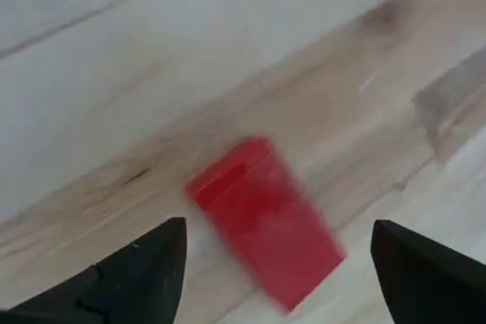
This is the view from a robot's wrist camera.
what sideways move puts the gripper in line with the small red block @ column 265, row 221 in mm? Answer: left by 3
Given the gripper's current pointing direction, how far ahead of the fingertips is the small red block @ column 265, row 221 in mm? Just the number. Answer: 35
